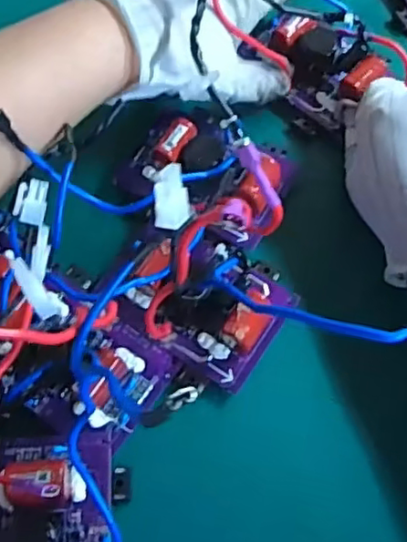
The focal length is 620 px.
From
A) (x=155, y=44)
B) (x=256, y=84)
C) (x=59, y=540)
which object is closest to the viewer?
(x=59, y=540)

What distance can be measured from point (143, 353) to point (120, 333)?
0.053 ft

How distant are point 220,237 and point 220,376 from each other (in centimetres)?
8.0

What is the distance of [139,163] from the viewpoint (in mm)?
379

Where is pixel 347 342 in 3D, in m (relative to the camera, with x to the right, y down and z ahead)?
(0.076, 0.037, 0.325)

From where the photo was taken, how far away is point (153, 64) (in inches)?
12.91

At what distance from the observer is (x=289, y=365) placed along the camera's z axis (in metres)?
0.327

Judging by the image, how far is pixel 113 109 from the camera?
1.056 ft

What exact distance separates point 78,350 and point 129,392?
0.354ft

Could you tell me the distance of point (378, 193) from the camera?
1.075 ft

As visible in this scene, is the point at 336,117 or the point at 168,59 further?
the point at 336,117

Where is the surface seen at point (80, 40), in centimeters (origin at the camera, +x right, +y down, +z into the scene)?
(-5.8, -11.0, 29.5)

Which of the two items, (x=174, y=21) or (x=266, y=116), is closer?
(x=174, y=21)

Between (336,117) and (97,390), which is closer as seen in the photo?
(97,390)

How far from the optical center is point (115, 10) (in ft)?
1.015

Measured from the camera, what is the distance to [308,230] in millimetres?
392

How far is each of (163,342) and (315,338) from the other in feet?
0.265

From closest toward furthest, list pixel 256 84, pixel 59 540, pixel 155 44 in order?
1. pixel 59 540
2. pixel 155 44
3. pixel 256 84

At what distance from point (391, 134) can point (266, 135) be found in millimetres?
94

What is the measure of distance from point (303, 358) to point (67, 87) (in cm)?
18.0

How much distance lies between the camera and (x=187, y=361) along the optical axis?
32.7 centimetres

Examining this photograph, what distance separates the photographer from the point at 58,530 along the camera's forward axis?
29.1 cm

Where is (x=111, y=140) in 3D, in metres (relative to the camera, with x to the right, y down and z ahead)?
(-0.055, -0.079, 0.375)
